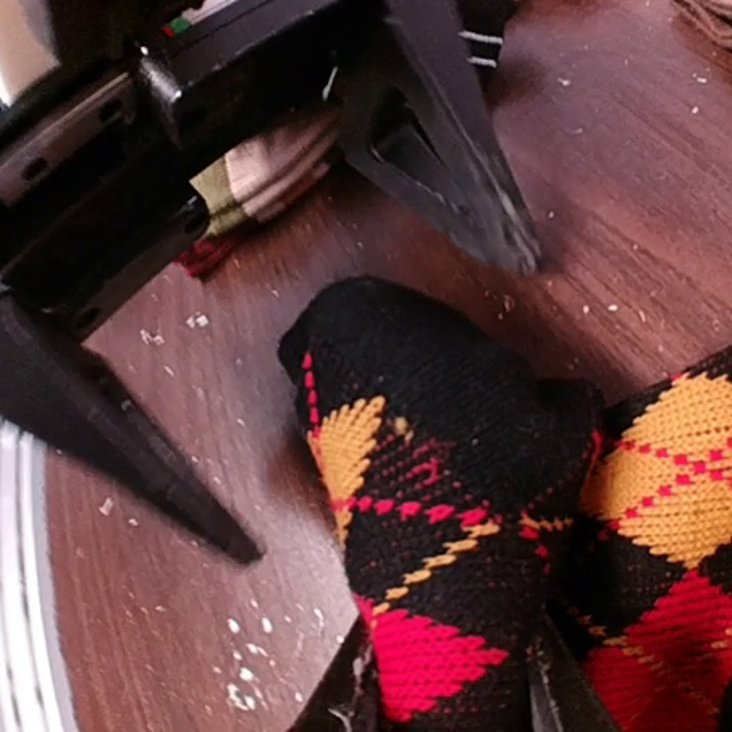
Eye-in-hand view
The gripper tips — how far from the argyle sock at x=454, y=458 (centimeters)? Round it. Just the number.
4
